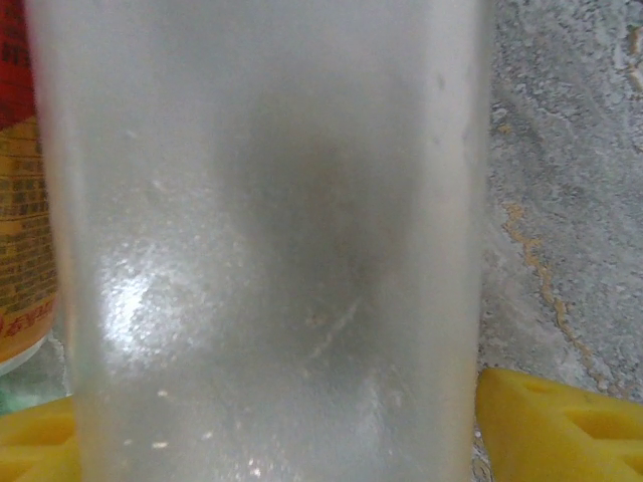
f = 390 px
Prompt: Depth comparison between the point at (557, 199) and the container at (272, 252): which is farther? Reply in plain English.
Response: Between the container at (272, 252) and the point at (557, 199), the one that lies farther from the camera is the point at (557, 199).

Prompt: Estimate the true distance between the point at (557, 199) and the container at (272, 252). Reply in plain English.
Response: As the crow flies, the point at (557, 199) to the container at (272, 252) is 0.077 m.

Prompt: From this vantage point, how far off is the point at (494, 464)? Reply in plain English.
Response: The photo places the point at (494, 464) at a depth of 0.084 m.

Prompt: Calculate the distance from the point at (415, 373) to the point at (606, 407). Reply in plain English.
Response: The point at (415, 373) and the point at (606, 407) sit about 0.040 m from each other.

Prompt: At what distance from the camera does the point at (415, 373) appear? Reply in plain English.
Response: The point at (415, 373) sits 0.059 m from the camera.

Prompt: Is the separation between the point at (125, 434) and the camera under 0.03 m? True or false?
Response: false

